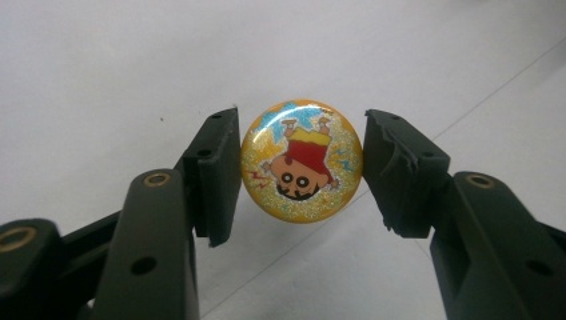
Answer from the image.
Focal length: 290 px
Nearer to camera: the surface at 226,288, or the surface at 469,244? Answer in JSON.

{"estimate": "surface at 469,244"}

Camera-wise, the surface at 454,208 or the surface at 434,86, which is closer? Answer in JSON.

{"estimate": "surface at 454,208"}

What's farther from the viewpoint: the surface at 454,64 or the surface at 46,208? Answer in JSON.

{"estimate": "surface at 454,64"}

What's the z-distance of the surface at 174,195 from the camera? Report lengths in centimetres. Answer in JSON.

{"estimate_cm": 7.0}

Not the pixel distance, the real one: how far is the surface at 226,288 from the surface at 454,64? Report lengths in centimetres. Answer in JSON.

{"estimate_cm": 19.5}

